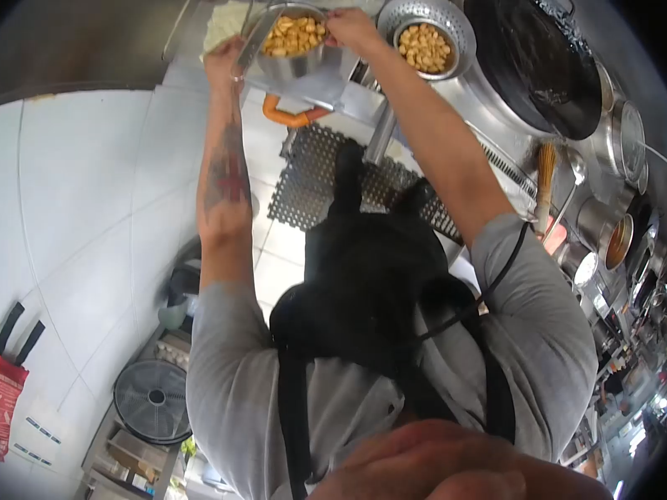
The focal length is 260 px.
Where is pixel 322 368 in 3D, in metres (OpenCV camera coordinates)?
(-0.009, 0.112, 0.223)

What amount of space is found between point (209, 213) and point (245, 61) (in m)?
0.23

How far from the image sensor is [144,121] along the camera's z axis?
0.48 m

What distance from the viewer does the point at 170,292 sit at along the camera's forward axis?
109.9 cm

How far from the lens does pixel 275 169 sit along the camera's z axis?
1306 mm

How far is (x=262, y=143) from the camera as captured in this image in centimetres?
124.7

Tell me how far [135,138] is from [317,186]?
3.212ft

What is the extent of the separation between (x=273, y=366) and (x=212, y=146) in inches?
12.08

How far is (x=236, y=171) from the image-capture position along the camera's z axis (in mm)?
352

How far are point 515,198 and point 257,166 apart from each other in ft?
4.03

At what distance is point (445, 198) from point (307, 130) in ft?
3.60

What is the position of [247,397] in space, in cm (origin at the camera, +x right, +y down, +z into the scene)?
(-7.5, 13.2, 19.2)

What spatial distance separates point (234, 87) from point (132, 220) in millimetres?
609

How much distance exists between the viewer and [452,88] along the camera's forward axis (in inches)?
20.73

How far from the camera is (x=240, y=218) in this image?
14.10 inches

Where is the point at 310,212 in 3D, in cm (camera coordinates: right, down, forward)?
(-13.0, -21.2, 142.7)

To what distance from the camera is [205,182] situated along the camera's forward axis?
32.9 cm

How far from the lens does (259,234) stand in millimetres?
1485
